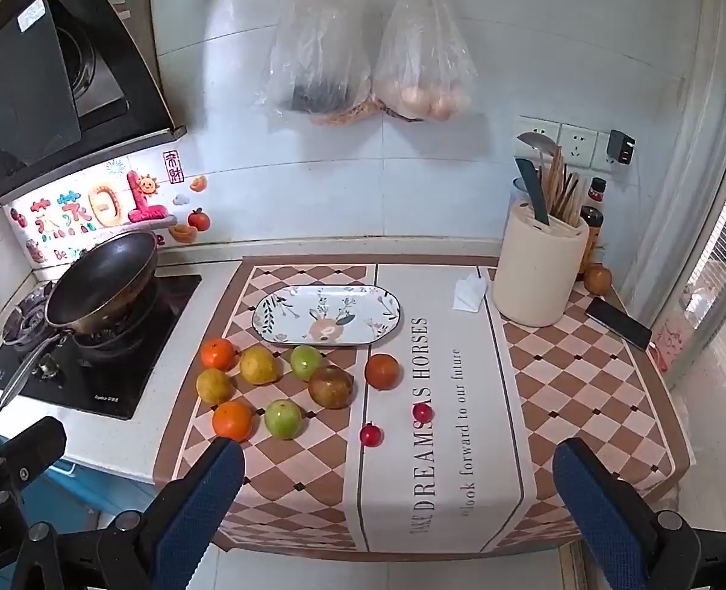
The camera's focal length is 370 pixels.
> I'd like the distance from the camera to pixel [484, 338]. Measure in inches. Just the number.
25.5
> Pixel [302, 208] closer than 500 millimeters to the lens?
no
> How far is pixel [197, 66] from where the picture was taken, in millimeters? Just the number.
591
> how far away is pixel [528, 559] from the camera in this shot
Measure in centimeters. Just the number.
94.1
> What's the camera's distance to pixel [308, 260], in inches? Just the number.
33.9
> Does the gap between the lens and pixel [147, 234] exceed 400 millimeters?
yes
